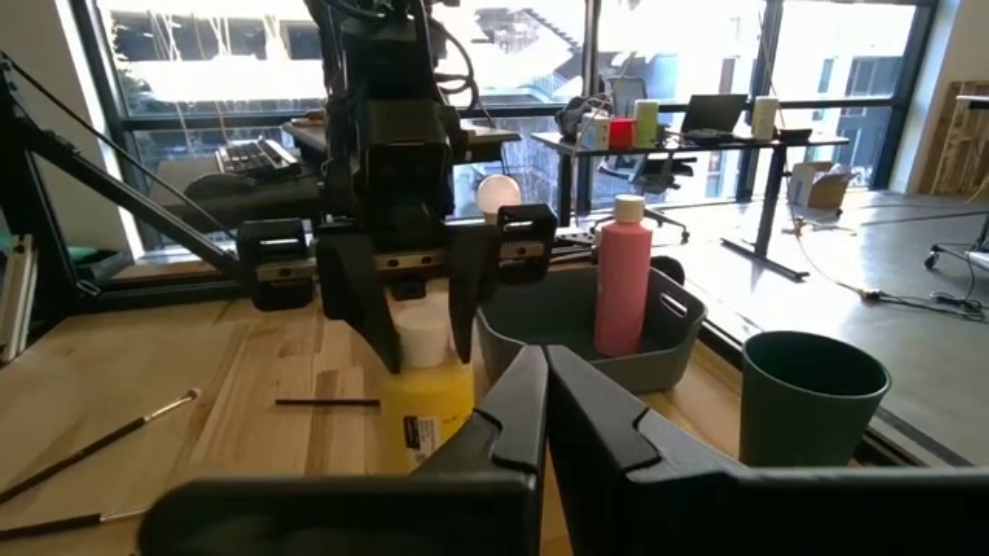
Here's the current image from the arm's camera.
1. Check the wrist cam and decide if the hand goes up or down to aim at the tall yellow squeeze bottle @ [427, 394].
down
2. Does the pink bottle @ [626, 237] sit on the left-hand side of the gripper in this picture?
No
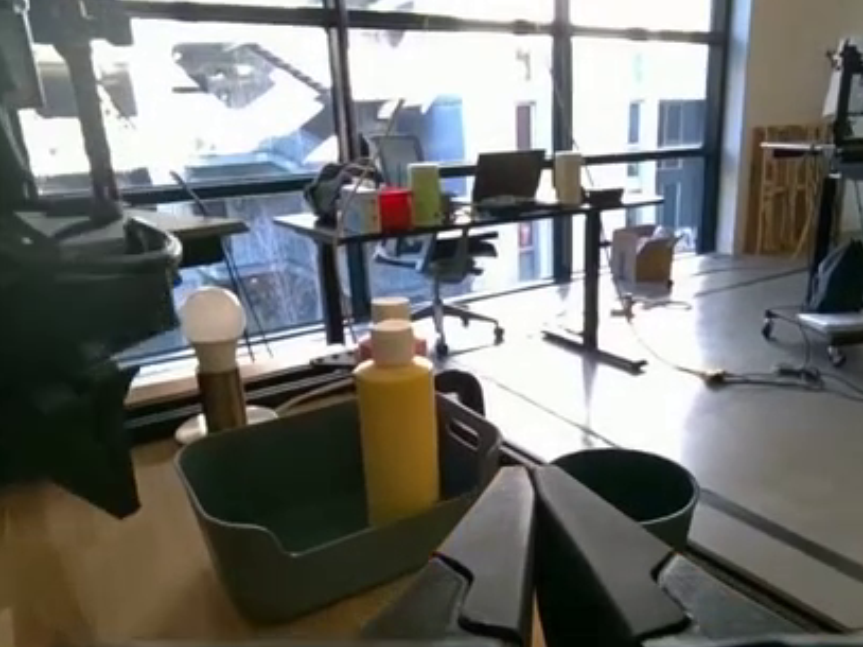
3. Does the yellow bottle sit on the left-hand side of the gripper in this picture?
Yes
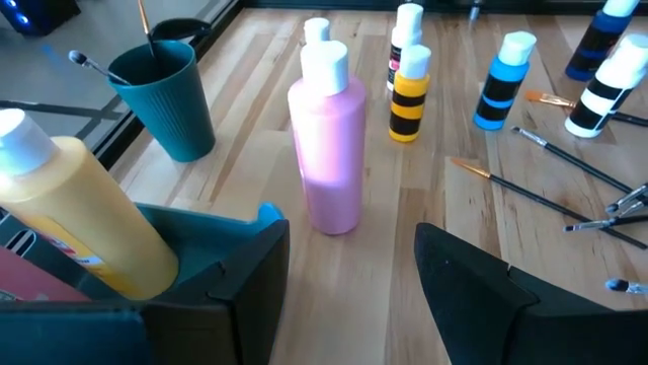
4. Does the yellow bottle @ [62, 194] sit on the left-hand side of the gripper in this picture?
Yes
